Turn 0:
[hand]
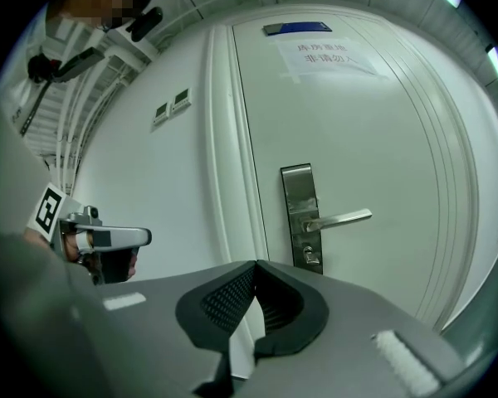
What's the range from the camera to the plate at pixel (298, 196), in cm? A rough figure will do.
26 centimetres.
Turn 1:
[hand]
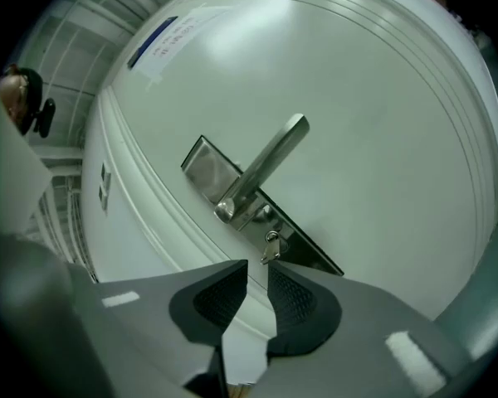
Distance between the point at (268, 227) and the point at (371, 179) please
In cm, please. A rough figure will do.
16 centimetres.
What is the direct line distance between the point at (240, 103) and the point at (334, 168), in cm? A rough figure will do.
16 centimetres.
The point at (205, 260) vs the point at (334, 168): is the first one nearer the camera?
No.
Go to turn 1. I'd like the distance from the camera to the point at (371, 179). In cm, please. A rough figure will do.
13 centimetres.
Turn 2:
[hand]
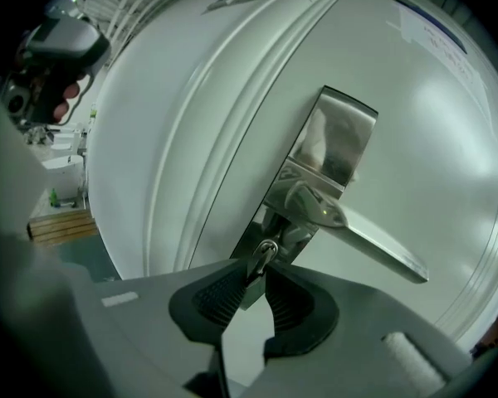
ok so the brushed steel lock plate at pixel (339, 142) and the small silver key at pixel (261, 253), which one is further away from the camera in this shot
The small silver key.
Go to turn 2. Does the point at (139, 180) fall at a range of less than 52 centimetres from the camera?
Yes.
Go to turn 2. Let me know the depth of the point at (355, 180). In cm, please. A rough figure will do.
9 centimetres.
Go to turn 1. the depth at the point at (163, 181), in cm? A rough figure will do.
23 centimetres.
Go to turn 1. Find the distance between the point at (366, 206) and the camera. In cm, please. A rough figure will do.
13 centimetres.
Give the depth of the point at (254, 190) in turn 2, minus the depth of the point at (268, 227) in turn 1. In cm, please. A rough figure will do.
-3 centimetres.
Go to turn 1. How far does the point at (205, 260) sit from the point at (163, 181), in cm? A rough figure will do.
17 centimetres.
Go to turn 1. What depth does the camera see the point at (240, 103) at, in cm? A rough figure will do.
16 centimetres.
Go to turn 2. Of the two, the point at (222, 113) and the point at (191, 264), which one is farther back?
The point at (191, 264).
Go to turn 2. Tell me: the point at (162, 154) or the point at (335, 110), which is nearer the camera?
The point at (335, 110).
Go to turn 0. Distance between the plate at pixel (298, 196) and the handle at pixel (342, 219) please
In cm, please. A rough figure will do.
10 centimetres.
